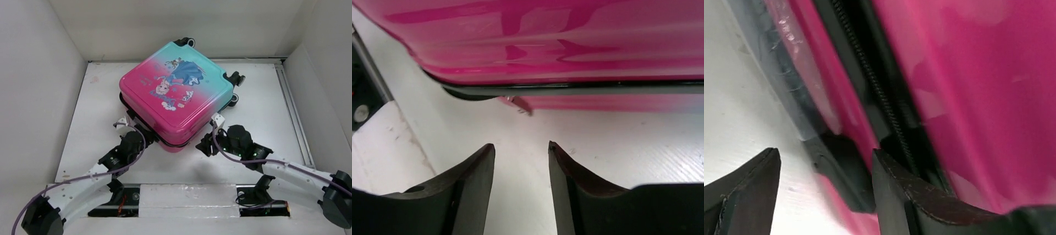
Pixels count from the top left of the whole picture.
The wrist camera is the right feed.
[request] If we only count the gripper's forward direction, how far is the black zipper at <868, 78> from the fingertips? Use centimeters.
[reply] 3.2 centimetres
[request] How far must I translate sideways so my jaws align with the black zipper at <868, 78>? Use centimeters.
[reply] Right: 2.2 centimetres
